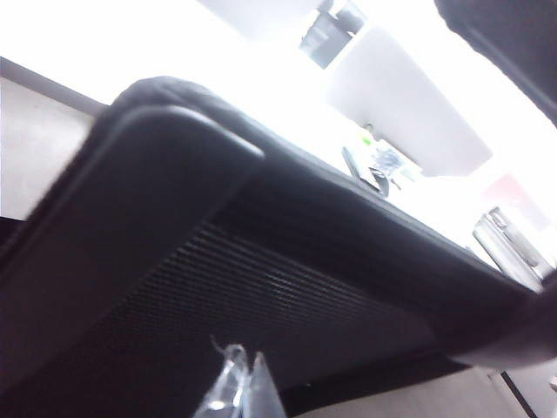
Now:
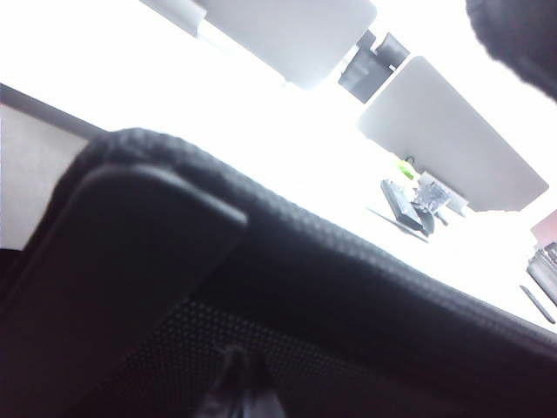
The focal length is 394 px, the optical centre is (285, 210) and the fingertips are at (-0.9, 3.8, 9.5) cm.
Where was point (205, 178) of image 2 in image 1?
[228, 118]
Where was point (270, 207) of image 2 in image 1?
[279, 145]
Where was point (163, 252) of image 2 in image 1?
[187, 179]
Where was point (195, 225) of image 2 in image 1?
[216, 157]
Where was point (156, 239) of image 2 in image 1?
[182, 169]
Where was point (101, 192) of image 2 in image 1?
[140, 126]
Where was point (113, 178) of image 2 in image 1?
[152, 116]
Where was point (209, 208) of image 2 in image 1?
[232, 143]
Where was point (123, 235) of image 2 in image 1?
[155, 164]
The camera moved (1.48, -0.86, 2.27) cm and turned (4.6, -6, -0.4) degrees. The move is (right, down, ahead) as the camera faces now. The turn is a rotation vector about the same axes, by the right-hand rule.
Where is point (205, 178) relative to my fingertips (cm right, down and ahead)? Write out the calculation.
Same point in image 1: (228, 118)
Lens distortion: small
Corrected for the turn = (228, 118) rotated by (-4.6, 6, 0.4) degrees = (271, 151)
Disparity in x = 271 - 205 = 66 px
Pixels from centre = 271 - 285 = -14 px
Depth = (focal length * move right - pixels from centre * move ahead) / disparity = (394 * 1.48 - (-14) * 2.27) / 66 = (583.12 - (-31.78)) / 66 = 614.9 / 66 = 9.3 cm
Right of the camera = (x - centre x) * depth / focal length = (205 - 285) * 9.3 / 394 = -1.9 cm
Down from the camera = (y - centre y) * depth / focal length = (178 - 210) * 9.3 / 394 = -0.8 cm
From the fingertips = (right, down, depth) - fingertips = (-1.9, -0.8, 9.3) - (-0.9, 3.8, 9.5) = (-1.0, -4.6, -0.2) cm
Between the fingers? no
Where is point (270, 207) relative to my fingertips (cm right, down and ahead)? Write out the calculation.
Same point in image 1: (279, 145)
Lens distortion: small
Corrected for the turn = (279, 145) rotated by (-4.6, 6, 0.4) degrees = (321, 177)
Disparity in x = 321 - 270 = 51 px
Pixels from centre = 321 - 285 = 36 px
Depth = (focal length * move right - pixels from centre * move ahead) / disparity = (394 * 1.48 - 36 * 2.27) / 51 = (583.12 - 81.72) / 51 = 501.4 / 51 = 9.8 cm
Right of the camera = (x - centre x) * depth / focal length = (270 - 285) * 9.8 / 394 = -0.4 cm
Down from the camera = (y - centre y) * depth / focal length = (207 - 210) * 9.8 / 394 = -0.1 cm
From the fingertips = (right, down, depth) - fingertips = (-0.4, -0.1, 9.8) - (-0.9, 3.8, 9.5) = (0.5, -3.9, 0.3) cm
Between the fingers? no
